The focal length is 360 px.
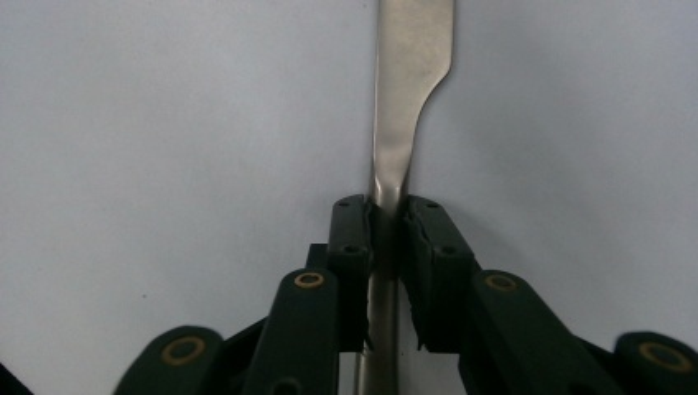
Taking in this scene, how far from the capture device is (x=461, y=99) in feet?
0.32

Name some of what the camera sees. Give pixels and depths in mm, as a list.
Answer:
- knife (410, 74): 96 mm

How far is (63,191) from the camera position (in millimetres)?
107

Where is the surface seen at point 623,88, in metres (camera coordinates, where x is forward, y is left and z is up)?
(0.097, -0.075, 0.030)

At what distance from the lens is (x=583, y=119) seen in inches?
3.87

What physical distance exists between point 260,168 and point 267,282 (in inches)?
1.37

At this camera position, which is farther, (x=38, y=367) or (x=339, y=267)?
(x=38, y=367)

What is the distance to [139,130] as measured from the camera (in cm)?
10.3

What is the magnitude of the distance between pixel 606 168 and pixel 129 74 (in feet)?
0.45

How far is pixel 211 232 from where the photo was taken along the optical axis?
0.352ft

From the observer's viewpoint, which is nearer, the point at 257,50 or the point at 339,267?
the point at 339,267

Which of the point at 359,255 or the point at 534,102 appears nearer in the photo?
the point at 359,255

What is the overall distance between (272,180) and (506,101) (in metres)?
0.07

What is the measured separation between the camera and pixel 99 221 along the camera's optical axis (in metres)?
0.11

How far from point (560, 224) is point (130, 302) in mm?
133

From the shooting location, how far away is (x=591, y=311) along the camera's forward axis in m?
0.11

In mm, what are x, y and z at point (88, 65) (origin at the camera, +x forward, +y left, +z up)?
(100, 73, 38)

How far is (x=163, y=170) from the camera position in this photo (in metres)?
0.10
